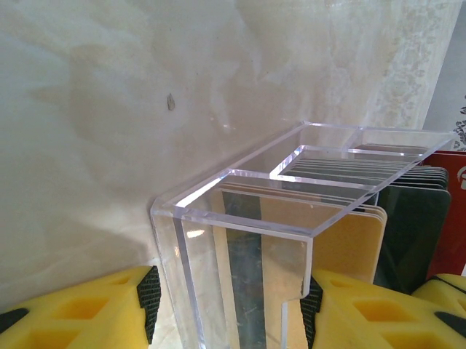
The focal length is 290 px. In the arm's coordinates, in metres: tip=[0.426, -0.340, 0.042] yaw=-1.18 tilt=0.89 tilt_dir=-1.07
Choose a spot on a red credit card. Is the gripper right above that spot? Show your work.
Red credit card: at (448, 259)
Going straight down, the gripper lands at: (230, 281)
Offset right in the image ≈ 0.082 m
Offset up in the image ≈ -0.012 m, ignoring height (the point only appears above the landing spot because of the viewpoint)
Image right, in the arm's axes = (cos(yaw), sin(yaw)) = (cos(-1.18), sin(-1.18)) = (0.381, -0.925)
Image up, in the arm's axes = (-sin(yaw), cos(yaw)) = (0.925, 0.381)
Move = offset right × image right + offset up × image up = 0.082 × (0.381, -0.925) + (-0.012) × (0.925, 0.381) = (0.020, -0.080) m
Target = tip + move = (0.426, -0.340) + (0.020, -0.080) = (0.446, -0.420) m
Distance to move = √(0.020² + (-0.080)²) = 0.082 m
Lined up (within 0.02 m)? 0.082 ≥ 0.02, so no
